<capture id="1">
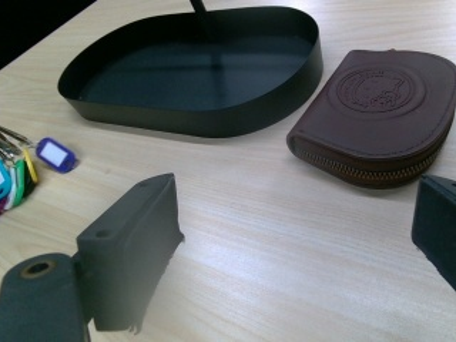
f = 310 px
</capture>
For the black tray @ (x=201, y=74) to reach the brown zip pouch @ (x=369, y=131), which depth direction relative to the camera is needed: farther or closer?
closer
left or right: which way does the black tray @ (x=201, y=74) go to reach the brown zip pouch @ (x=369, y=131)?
right
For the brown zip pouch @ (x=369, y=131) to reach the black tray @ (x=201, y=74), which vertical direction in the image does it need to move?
up
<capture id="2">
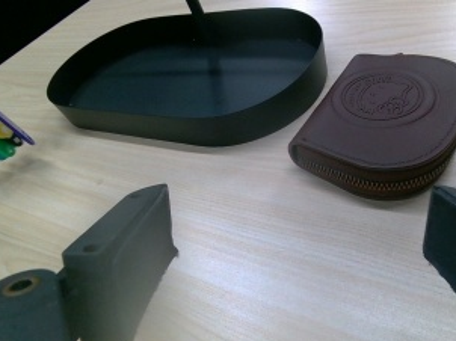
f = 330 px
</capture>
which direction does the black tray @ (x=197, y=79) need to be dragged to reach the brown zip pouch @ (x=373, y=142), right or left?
right
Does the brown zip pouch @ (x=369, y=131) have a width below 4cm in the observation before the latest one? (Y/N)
N.
